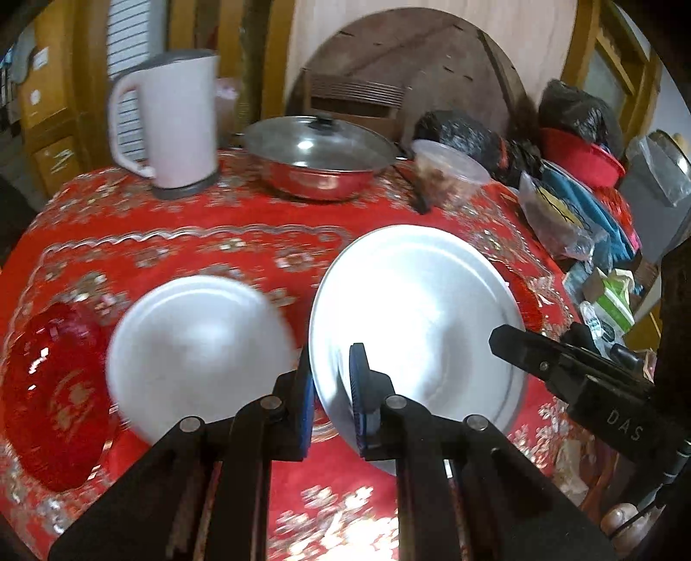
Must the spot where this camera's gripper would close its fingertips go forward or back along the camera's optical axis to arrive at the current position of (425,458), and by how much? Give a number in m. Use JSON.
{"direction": "back", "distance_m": 0.081}

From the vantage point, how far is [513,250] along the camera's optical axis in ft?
1.383

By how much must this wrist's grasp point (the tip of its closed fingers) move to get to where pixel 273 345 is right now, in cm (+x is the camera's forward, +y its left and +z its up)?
(7.0, 4.6, -1.4)

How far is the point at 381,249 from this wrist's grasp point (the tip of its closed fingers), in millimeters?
58

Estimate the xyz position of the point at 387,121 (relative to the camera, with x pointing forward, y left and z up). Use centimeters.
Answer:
(79.5, -19.4, 56.5)

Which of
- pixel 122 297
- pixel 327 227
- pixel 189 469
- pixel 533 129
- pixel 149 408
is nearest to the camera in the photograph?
pixel 189 469

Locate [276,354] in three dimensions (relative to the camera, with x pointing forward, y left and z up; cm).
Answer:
(19.6, 4.2, -5.5)

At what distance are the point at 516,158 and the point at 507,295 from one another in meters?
0.904

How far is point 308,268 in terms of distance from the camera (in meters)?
0.311

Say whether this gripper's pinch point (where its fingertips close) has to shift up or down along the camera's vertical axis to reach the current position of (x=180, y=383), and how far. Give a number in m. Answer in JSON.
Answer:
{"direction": "down", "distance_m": 0.052}

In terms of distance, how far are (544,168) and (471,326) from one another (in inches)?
37.81

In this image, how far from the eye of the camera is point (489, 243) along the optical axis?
1.359ft

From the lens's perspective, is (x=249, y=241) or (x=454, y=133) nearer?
(x=249, y=241)

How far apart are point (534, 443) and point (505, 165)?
2.805 feet

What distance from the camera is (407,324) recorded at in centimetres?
14.7

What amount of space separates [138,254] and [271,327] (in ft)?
0.766

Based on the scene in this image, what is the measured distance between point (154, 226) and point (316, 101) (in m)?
0.669

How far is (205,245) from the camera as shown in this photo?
1.016 ft

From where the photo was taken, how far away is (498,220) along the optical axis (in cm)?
48.0

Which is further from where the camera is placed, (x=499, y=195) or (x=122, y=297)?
(x=499, y=195)

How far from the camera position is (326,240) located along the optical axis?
0.346m

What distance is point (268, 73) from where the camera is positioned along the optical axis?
661 millimetres

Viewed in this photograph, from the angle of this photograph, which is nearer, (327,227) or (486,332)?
(486,332)

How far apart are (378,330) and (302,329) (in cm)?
13.3

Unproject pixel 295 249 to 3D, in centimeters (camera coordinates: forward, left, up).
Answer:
(32.9, 4.6, 4.2)

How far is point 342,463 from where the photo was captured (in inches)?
7.20

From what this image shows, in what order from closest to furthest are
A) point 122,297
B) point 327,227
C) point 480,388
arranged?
point 480,388
point 122,297
point 327,227
